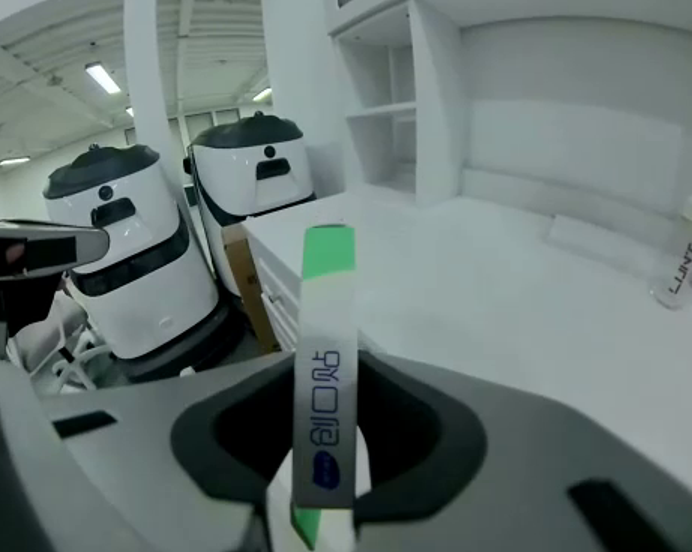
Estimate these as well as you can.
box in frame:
YES
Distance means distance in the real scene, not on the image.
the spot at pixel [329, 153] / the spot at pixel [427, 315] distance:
1140 mm
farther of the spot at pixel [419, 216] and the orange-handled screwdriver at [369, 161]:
not found
